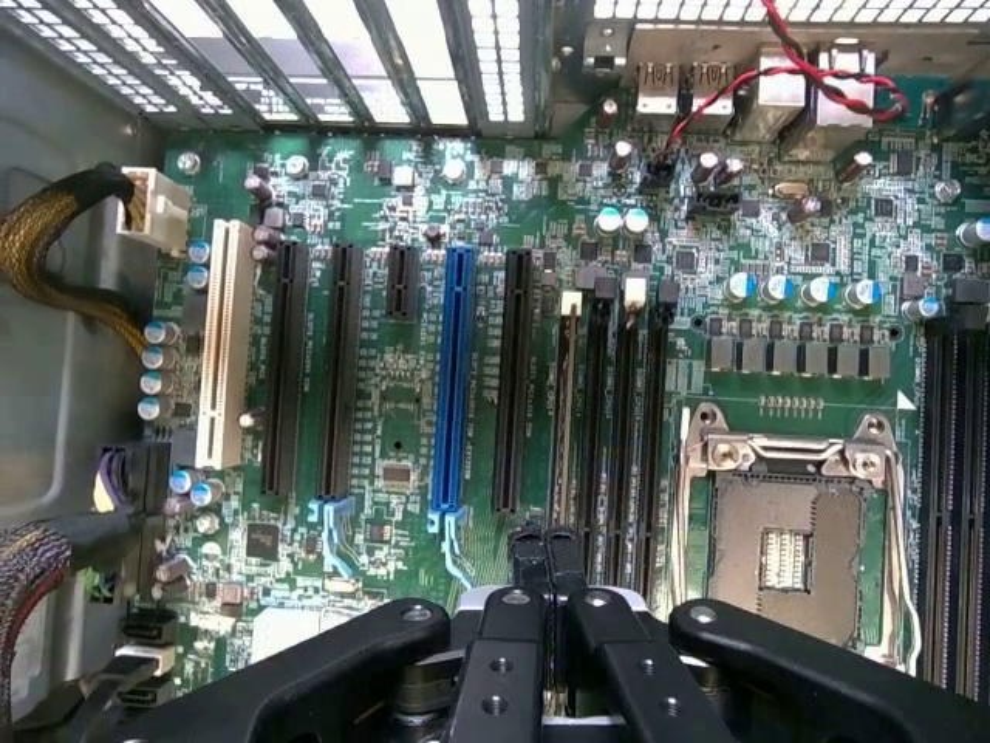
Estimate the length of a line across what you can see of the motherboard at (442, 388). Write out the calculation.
Physical size ≈ 27.0 cm
Opposite edges: (155, 397), (930, 373)
Apparent size = √((930 − 155)² + (397 − 373)²) = 775 px
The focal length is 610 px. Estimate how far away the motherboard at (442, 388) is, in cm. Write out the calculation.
Distance = focal length × physical size / apparent size = 610 × 27.0 / 775 = 21.3 cm
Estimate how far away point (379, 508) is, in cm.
21.6
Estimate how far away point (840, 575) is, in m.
0.202
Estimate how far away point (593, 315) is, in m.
0.204
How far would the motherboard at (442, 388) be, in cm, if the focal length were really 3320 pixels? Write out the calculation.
Distance = focal length × physical size / apparent size = 3320 × 27.0 / 775 = 115.7 cm
